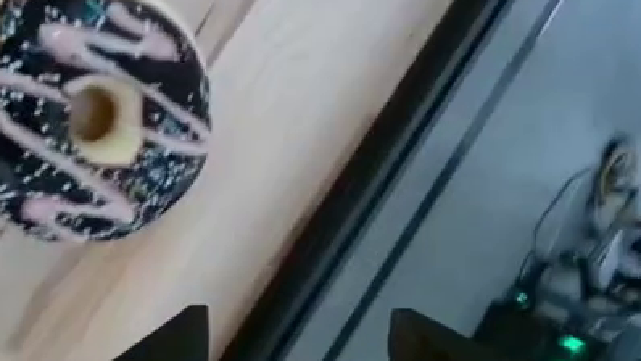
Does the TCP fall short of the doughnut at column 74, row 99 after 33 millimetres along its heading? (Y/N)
Y.
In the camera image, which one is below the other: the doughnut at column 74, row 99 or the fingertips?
The fingertips.
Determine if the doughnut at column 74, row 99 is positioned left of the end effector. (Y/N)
Y.
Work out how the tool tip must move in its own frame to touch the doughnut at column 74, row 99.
Left 61 millimetres, up 41 millimetres, forward 58 millimetres.
